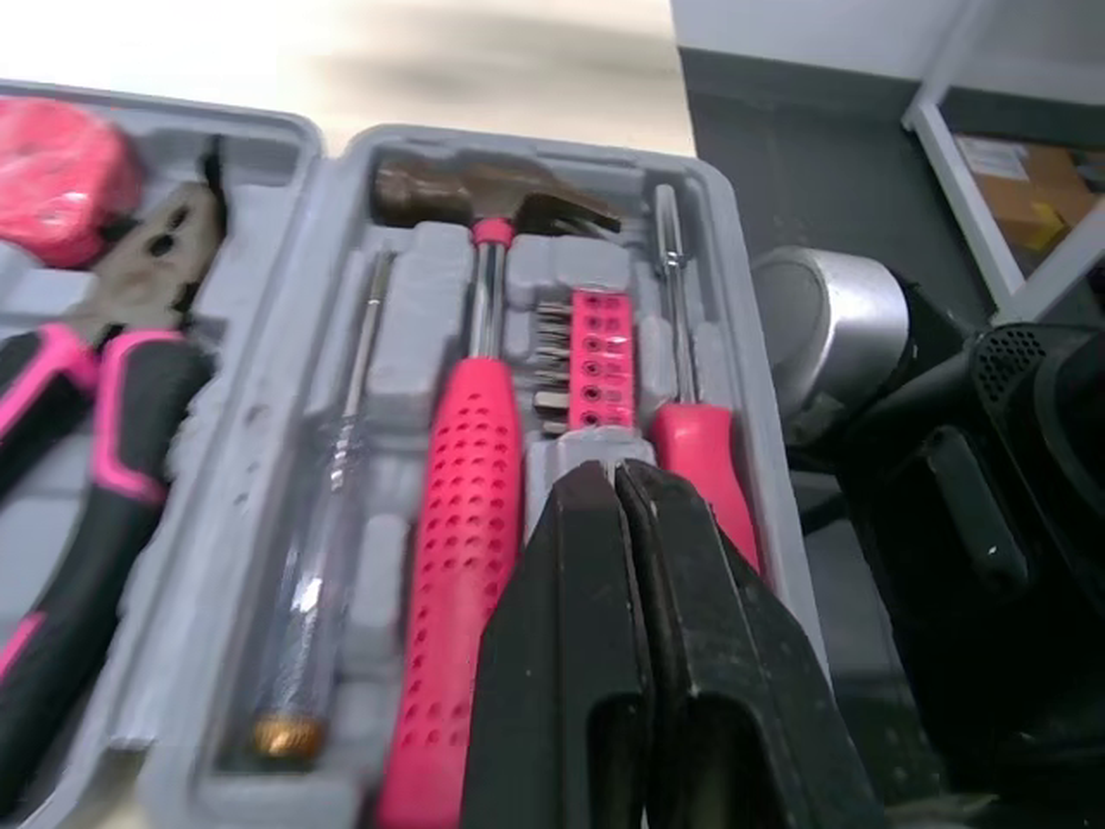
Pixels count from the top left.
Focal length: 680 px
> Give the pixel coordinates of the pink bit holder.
(599,351)
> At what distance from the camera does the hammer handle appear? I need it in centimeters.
approx. 14.2 cm
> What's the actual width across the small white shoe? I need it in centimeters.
no small white shoe in this image
